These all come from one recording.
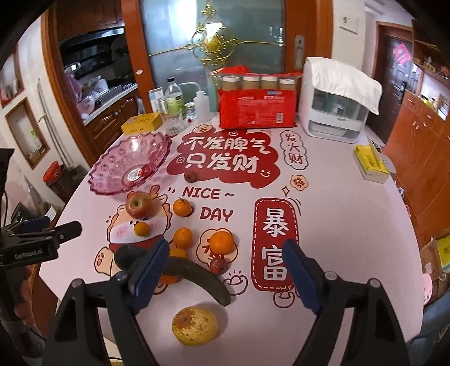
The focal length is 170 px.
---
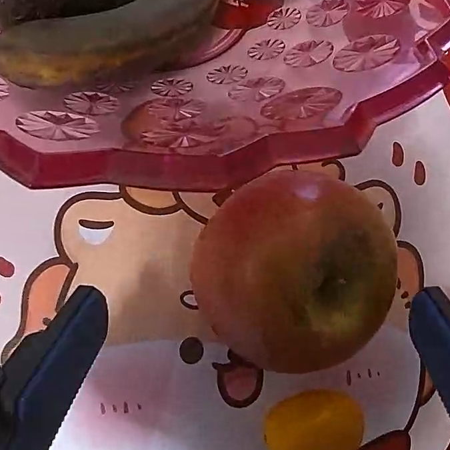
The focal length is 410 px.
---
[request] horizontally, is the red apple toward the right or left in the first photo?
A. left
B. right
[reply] A
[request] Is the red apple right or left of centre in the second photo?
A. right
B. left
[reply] A
